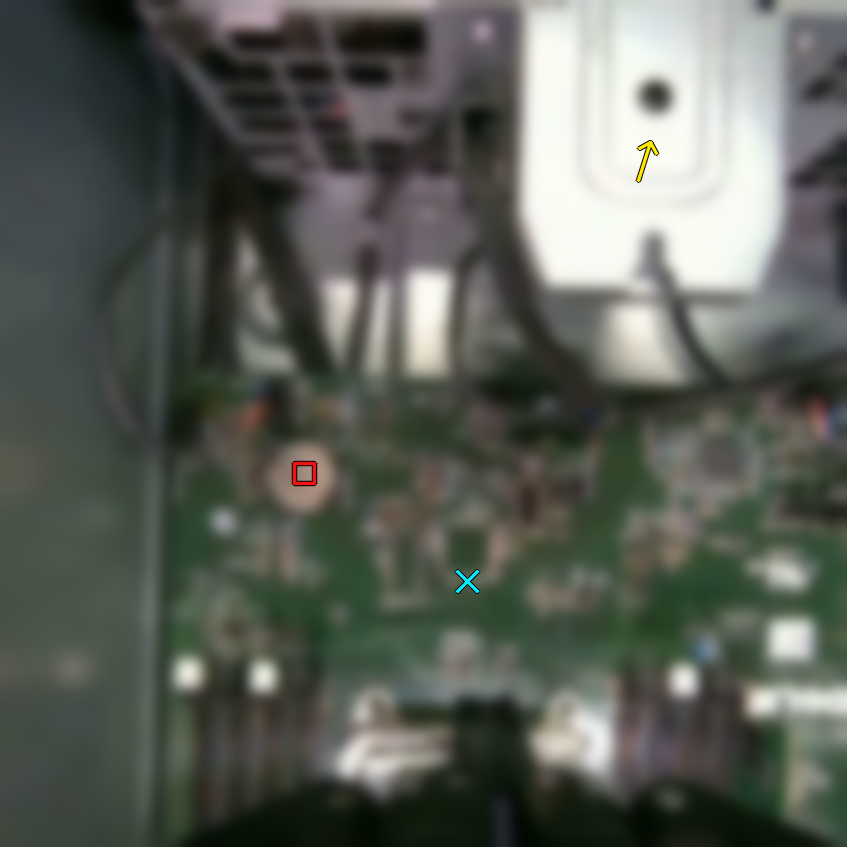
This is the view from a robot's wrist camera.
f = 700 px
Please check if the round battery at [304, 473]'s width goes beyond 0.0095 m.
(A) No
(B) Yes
B
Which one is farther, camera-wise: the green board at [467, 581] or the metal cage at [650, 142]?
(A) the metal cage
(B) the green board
B
